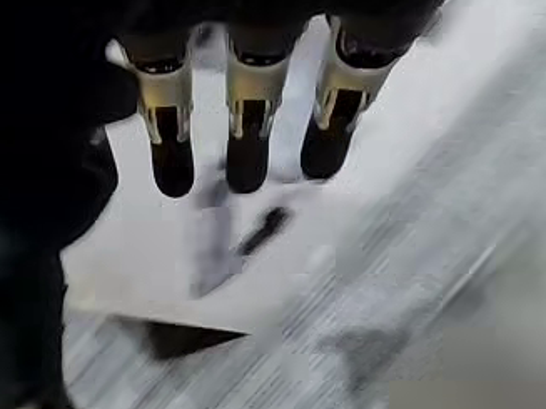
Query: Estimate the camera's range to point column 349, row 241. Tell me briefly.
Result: Point column 349, row 241 sits 22.6 in from the camera.
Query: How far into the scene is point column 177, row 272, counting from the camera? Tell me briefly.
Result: Along the camera's viewing axis, point column 177, row 272 is 14.7 in out.
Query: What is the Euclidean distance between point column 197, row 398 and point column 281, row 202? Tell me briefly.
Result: Point column 197, row 398 and point column 281, row 202 are 12.3 in apart.
